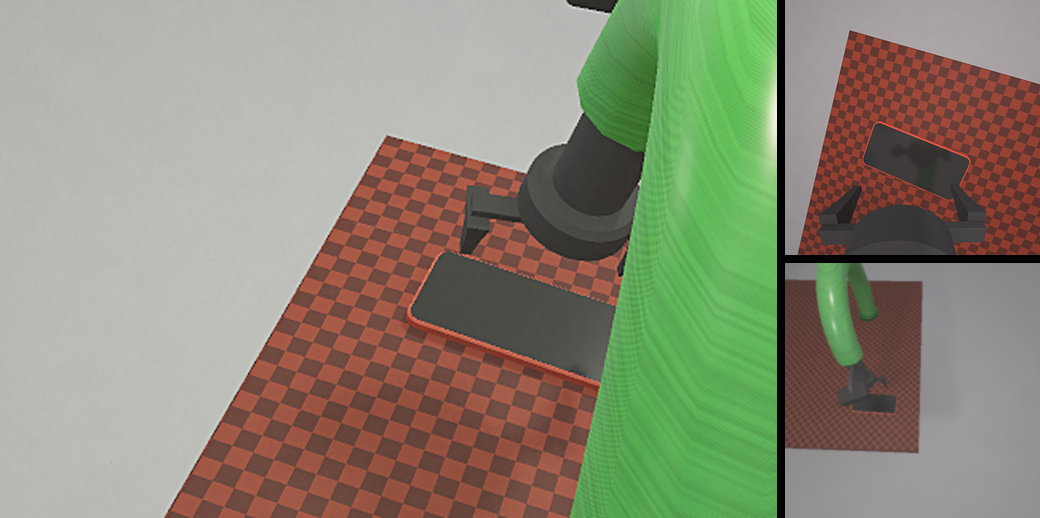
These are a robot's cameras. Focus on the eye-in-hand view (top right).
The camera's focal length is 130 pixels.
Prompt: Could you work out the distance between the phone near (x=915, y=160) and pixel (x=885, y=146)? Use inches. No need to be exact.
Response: 2

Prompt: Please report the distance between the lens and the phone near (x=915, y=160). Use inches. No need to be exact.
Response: 8

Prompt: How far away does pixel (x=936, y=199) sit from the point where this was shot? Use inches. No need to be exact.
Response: 8

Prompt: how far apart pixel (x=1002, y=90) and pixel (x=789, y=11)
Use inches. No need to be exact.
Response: 59

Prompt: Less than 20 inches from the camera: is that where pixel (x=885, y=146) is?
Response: yes

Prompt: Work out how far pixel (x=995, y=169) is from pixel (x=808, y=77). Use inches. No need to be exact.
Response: 50

